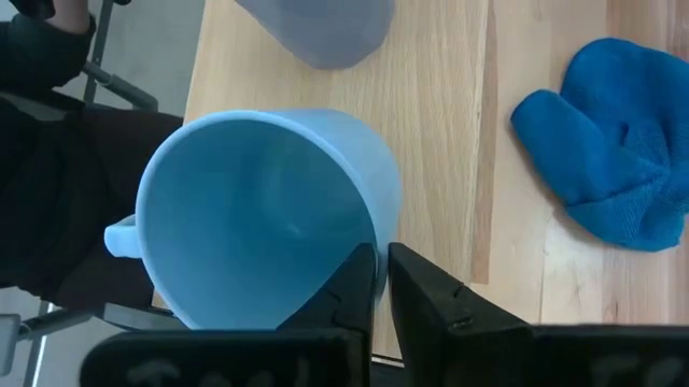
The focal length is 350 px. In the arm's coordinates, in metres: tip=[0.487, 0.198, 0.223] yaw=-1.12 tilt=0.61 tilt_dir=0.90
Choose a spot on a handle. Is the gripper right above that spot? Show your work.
Handle: at (121, 235)
Spot straight below the gripper: (410, 256)
Offset right in the picture: about -0.083 m
Offset up in the picture: about 0.006 m
Picture right, in the arm's axes = (cos(yaw), sin(yaw)) = (cos(-1.12), sin(-1.12)) = (0.436, -0.900)
Picture up, in the arm's axes = (-sin(yaw), cos(yaw)) = (0.900, 0.436)
Move = offset right * picture right + offset up * picture up = -0.083 * (0.436, -0.900) + 0.006 * (0.900, 0.436) = (-0.031, 0.077) m
New position = tip + move = (0.487, 0.198) + (-0.031, 0.077) = (0.456, 0.275) m
Length of the move = sqrt((-0.031)^2 + 0.077^2) = 0.083 m
Lined up (within 0.02 m)? 0.083 >= 0.02, so no
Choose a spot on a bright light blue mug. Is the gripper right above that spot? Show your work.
Bright light blue mug: at (271, 186)
Spot straight below the gripper: (410, 256)
Offset right in the picture: about -0.057 m
Offset up in the picture: about 0.032 m
Picture right, in the arm's axes = (cos(yaw), sin(yaw)) = (cos(-1.12), sin(-1.12)) = (0.436, -0.900)
Picture up, in the arm's axes = (-sin(yaw), cos(yaw)) = (0.900, 0.436)
Move = offset right * picture right + offset up * picture up = -0.057 * (0.436, -0.900) + 0.032 * (0.900, 0.436) = (0.004, 0.065) m
New position = tip + move = (0.487, 0.198) + (0.004, 0.065) = (0.491, 0.263) m
Length of the move = sqrt(0.004^2 + 0.065^2) = 0.065 m
Lined up (within 0.02 m)? 0.065 >= 0.02, so no
